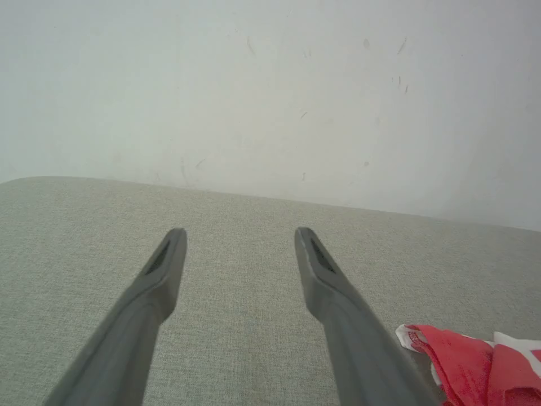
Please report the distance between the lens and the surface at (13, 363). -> 7.1 in.
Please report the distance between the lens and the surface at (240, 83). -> 20.2 in.
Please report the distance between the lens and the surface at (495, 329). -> 10.8 in.
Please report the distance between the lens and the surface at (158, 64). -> 19.3 in.
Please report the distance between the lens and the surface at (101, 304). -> 9.1 in.
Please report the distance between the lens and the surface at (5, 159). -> 22.7 in.
